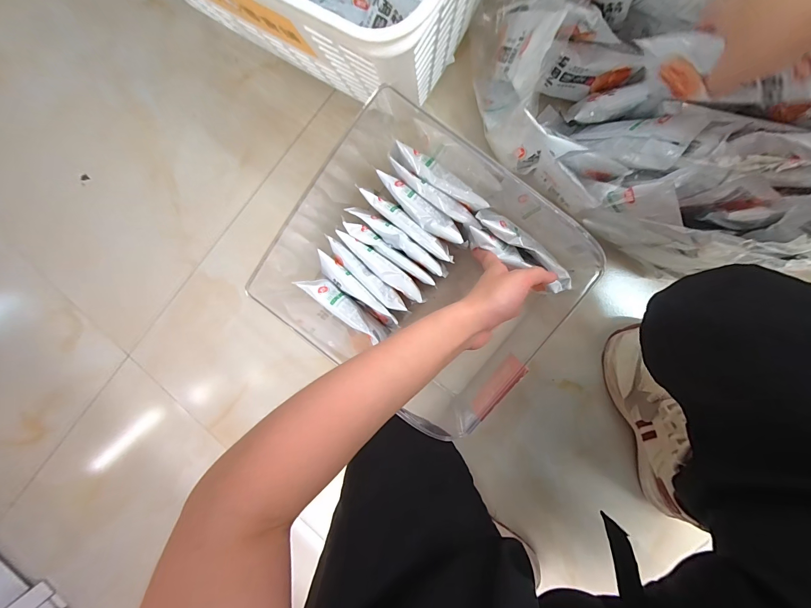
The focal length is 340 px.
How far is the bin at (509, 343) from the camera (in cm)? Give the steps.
Opposite edges: (309, 184), (535, 353)
Actual span ≈ 35.8 cm
Span in the image = sqrt((535 - 309)^2 + (353 - 184)^2) = 282 px
Depth = focal length * actual span / span in the image = 340 * 35.8 / 282 = 43.2 cm
